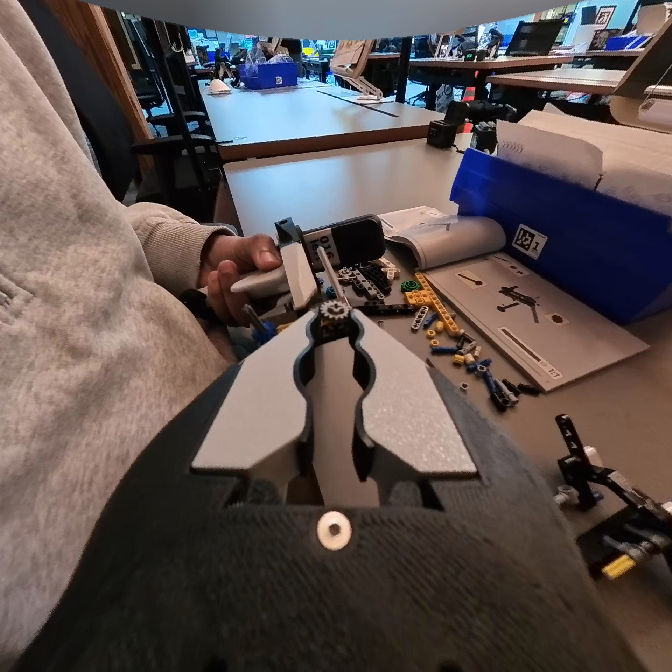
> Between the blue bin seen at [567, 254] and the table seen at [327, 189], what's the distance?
431 millimetres
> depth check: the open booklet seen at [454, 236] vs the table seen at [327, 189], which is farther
The table
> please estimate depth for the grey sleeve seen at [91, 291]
177 millimetres
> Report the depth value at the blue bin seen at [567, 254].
308 millimetres
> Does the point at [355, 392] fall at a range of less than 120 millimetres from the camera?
No
